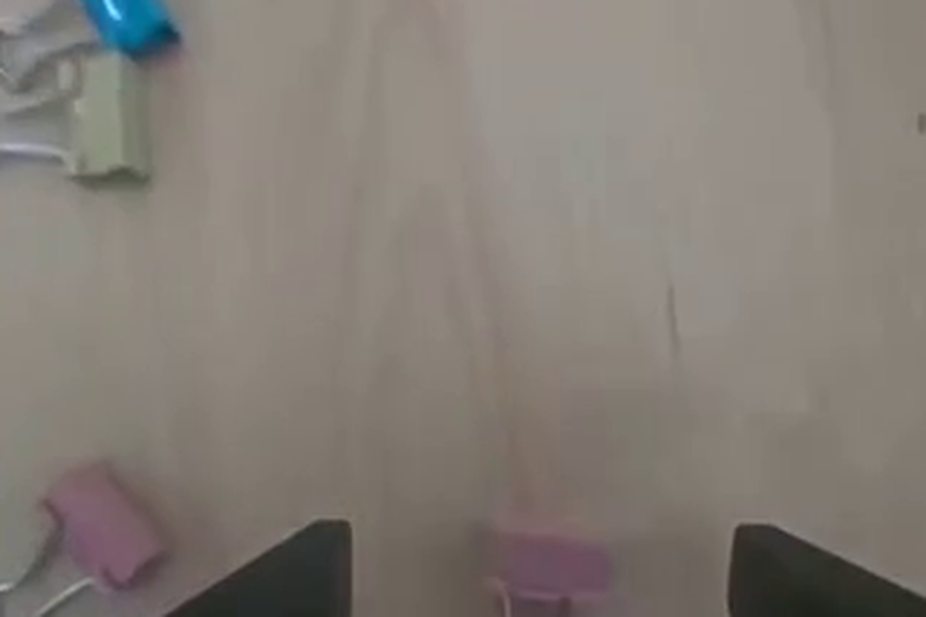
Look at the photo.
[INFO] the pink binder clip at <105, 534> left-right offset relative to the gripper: 56 mm to the left
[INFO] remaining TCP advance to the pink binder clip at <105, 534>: 12 mm
